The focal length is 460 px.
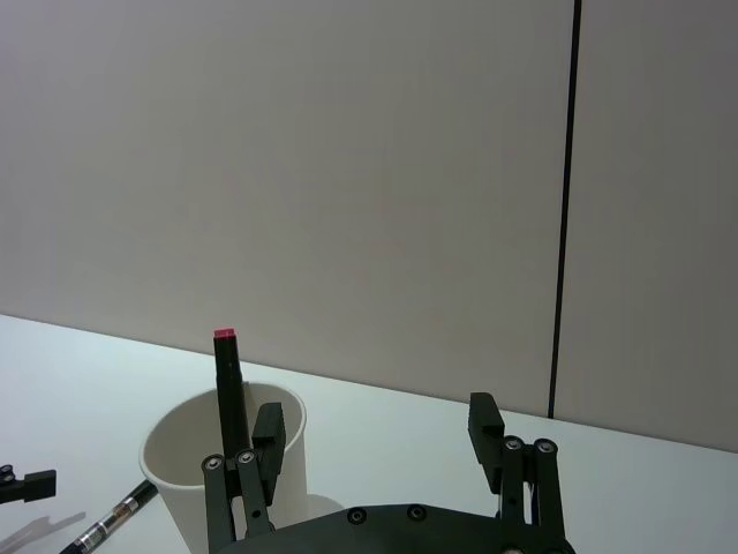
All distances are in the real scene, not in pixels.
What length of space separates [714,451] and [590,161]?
0.782ft

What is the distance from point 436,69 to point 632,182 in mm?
154

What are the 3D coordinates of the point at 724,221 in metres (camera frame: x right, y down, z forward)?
(0.226, -0.036, 0.283)

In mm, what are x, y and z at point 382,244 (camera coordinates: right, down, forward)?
(14, -30, 402)

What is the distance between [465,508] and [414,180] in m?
0.25

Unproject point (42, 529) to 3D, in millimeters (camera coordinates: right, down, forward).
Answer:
(-249, 194, 347)

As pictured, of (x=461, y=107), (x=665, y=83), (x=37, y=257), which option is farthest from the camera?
(x=37, y=257)

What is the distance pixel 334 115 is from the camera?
37.1 cm

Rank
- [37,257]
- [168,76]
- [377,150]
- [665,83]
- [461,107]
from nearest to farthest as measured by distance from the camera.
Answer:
[665,83], [461,107], [377,150], [168,76], [37,257]

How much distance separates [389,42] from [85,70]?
0.34m

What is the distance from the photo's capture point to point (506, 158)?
12.85 inches

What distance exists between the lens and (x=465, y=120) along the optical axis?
12.91 inches

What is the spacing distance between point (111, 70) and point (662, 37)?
0.47 meters

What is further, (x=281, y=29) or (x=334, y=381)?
(x=334, y=381)

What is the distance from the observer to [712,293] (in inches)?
11.96

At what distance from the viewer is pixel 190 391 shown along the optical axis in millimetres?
484

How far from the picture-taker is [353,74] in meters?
0.35

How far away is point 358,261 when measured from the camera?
42.0 cm

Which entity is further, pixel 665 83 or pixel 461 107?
pixel 461 107

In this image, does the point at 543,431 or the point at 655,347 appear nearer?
the point at 655,347

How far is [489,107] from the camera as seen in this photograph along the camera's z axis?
317 mm

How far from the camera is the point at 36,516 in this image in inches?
14.07

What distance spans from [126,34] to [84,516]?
423mm
